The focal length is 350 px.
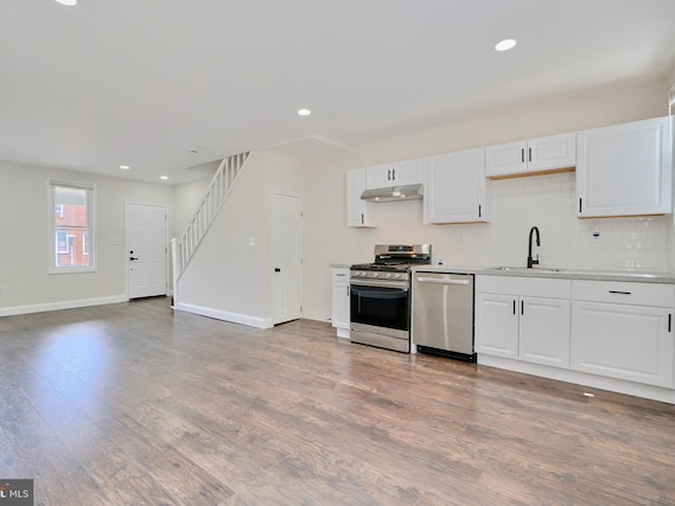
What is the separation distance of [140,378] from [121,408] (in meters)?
0.61

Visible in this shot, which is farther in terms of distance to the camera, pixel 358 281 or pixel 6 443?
pixel 358 281

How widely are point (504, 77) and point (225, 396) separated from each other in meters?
3.56

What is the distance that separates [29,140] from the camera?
469 cm

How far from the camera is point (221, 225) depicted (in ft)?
18.7

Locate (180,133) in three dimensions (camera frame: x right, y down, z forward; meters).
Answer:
(-2.01, -1.54, 4.46)

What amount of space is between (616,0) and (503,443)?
275 centimetres

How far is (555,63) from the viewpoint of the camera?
284 centimetres

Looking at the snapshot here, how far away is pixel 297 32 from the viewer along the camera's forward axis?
2.39m

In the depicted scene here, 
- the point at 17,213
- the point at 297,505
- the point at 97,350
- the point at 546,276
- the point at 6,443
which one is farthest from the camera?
the point at 17,213

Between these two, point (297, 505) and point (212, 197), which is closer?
point (297, 505)

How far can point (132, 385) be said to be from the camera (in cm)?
301

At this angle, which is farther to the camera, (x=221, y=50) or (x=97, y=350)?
(x=97, y=350)

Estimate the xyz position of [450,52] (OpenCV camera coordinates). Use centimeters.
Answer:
(84, -151, 266)

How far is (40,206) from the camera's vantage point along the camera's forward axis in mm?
6210

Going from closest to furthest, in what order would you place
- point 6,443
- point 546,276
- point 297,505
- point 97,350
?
1. point 297,505
2. point 6,443
3. point 546,276
4. point 97,350

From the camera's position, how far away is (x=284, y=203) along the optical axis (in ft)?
17.8

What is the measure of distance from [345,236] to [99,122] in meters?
3.40

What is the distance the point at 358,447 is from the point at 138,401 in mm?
1790

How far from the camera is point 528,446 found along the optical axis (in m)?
2.15

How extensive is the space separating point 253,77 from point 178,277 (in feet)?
15.1

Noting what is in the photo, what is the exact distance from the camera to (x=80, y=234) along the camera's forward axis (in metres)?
6.81

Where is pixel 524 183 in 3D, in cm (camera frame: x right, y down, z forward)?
(200, -75, 379)
